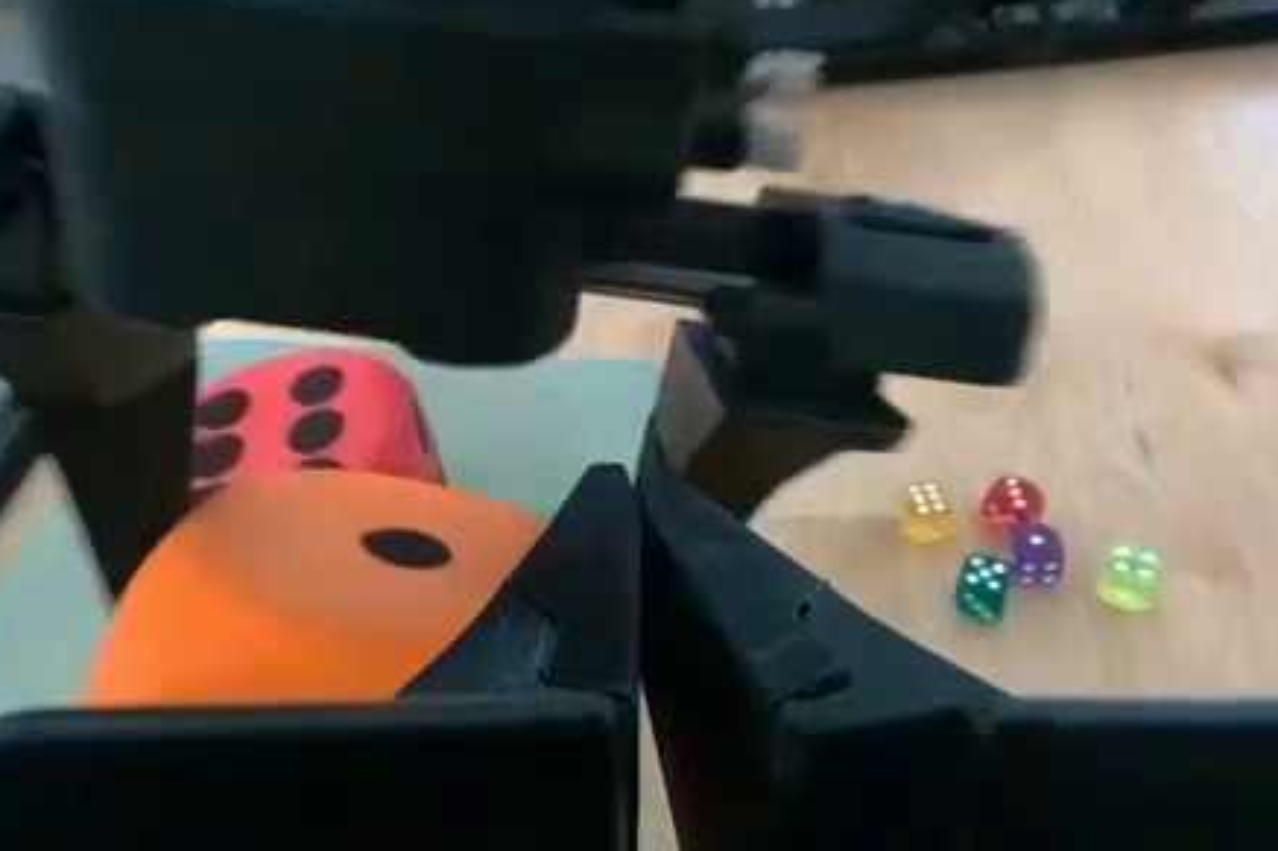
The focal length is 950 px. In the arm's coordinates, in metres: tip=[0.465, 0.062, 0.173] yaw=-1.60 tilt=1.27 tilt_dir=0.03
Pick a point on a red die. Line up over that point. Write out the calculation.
Red die: pixel (311, 419)
Spot straight below the gripper: (630, 500)
Gap right in the picture ≈ -0.090 m
Gap up in the picture ≈ 0.118 m
Picture right, in the arm's axes = (cos(yaw), sin(yaw)) = (cos(-1.60), sin(-1.60)) = (-0.029, -1.000)
Picture up, in the arm's axes = (-sin(yaw), cos(yaw)) = (1.000, -0.029)
Move = gap right * picture right + gap up * picture up = -0.090 * (-0.029, -1.000) + 0.118 * (1.000, -0.029) = (0.121, 0.087) m
New position = tip + move = (0.465, 0.062) + (0.121, 0.087) = (0.586, 0.149) m
Length of the move = sqrt(0.121^2 + 0.087^2) = 0.149 m
Already lined up (within 0.02 m)? 0.149 >= 0.02, so no
